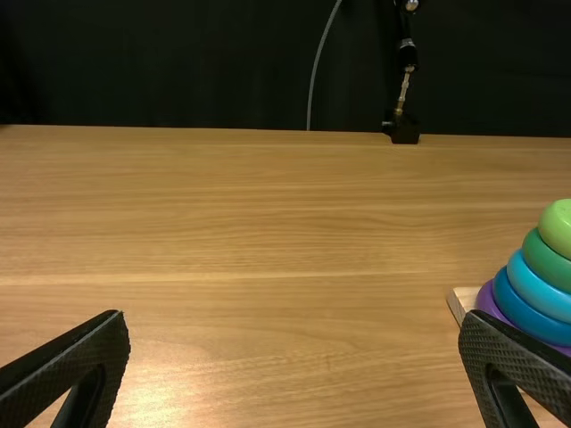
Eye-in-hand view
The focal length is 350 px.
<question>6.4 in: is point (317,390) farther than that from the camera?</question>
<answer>Yep.</answer>
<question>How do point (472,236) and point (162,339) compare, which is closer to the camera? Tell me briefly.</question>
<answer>Should be point (162,339).</answer>
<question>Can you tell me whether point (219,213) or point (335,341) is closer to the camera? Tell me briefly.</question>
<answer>Point (335,341).</answer>
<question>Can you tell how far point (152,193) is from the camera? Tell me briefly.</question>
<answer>About 16.5 in.</answer>
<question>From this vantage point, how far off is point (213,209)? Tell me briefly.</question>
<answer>About 15.7 in from the camera.</answer>
